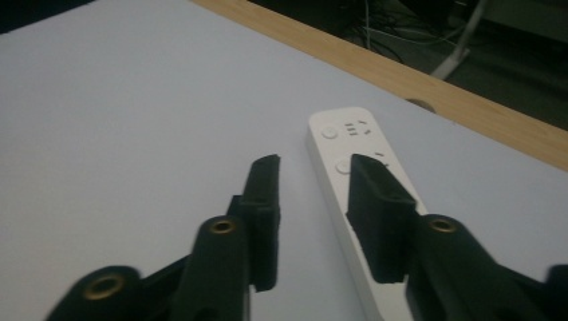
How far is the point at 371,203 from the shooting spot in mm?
79

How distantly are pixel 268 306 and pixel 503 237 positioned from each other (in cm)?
20.4

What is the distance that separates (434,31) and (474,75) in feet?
1.405

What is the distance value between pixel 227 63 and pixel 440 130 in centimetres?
28.3

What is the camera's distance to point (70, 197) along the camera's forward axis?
26.9 cm

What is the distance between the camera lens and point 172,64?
0.401 meters

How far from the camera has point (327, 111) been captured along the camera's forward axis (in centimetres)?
29.4

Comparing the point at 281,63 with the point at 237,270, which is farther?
the point at 281,63

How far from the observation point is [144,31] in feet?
1.497

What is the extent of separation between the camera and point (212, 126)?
32.7 centimetres

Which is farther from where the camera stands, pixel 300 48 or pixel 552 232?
pixel 300 48

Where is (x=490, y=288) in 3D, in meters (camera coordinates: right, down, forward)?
(0.037, 0.023, 0.051)

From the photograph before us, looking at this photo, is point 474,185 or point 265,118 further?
point 265,118

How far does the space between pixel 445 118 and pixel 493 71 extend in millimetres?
1644

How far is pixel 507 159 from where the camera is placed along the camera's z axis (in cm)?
29.6

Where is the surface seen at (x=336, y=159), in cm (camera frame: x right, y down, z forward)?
(4.7, 0.0, 25.7)

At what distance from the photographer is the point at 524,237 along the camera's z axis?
245 millimetres
